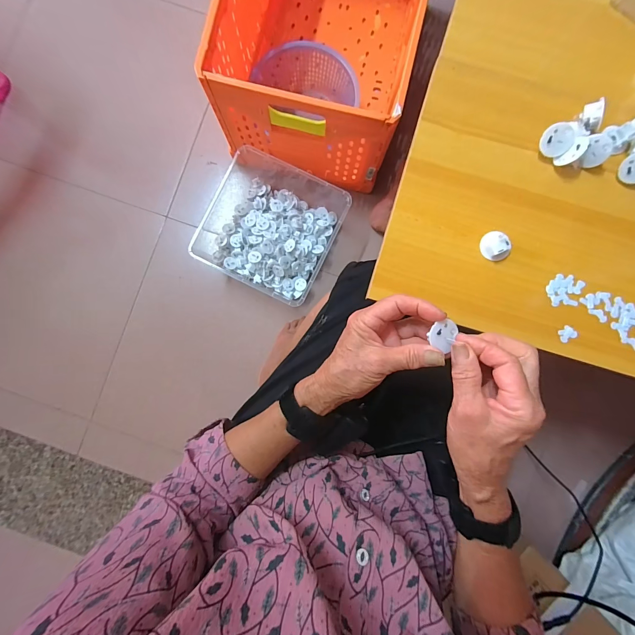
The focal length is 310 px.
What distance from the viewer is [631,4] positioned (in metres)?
0.366

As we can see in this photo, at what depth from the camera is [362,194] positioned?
859 mm

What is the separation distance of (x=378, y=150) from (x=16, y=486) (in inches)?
51.08

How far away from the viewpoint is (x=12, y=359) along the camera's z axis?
0.948 metres

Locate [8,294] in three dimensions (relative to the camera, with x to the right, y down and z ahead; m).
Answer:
(-0.914, -0.068, 0.903)

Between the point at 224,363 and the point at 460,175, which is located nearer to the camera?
the point at 460,175

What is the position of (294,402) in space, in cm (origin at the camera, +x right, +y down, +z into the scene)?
(-2.4, 9.0, 32.2)

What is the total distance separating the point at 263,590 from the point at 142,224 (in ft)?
4.383

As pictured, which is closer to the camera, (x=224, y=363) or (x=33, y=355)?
(x=224, y=363)

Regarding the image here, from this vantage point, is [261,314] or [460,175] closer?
[460,175]

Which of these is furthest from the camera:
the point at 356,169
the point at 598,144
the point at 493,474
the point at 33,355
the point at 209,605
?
the point at 33,355

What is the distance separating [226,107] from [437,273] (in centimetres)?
57.7

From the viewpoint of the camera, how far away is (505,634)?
0.890 ft

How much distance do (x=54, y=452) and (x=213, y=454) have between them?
2.759 feet

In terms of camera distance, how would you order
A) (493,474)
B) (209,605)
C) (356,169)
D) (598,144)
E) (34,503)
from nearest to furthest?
(209,605)
(493,474)
(598,144)
(356,169)
(34,503)

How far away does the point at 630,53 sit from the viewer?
36.2 centimetres

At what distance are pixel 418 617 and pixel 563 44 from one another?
0.637 meters

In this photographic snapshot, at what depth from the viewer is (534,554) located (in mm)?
552

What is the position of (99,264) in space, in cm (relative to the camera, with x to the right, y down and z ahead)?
(-81.4, -19.7, 113.7)

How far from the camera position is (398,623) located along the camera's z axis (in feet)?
0.860

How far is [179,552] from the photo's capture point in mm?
250

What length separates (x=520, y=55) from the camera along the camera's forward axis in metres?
0.368

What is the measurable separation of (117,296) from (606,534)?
5.484 ft
